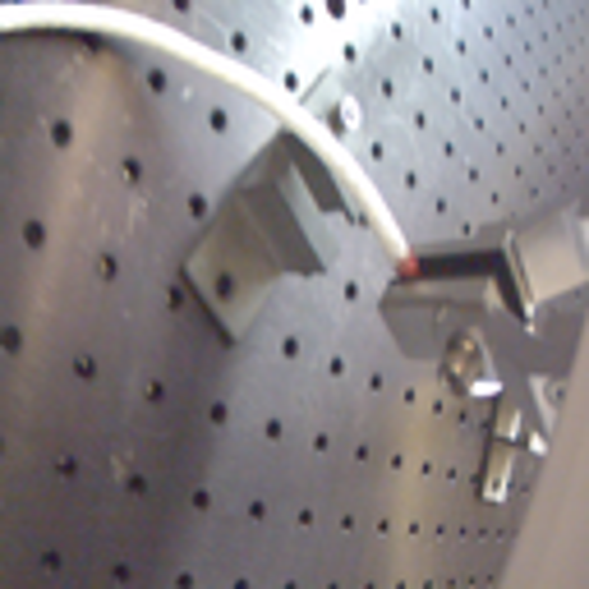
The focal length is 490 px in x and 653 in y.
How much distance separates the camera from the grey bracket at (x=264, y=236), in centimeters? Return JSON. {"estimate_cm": 17.5}
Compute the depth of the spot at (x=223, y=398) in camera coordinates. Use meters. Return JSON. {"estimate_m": 0.173}
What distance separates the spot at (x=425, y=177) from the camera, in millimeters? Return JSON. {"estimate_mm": 235}
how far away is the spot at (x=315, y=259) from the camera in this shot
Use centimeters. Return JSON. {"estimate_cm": 16.2}
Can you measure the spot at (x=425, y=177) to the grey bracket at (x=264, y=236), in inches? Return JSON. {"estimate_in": 4.0}
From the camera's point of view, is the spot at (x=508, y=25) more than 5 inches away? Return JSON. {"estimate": true}
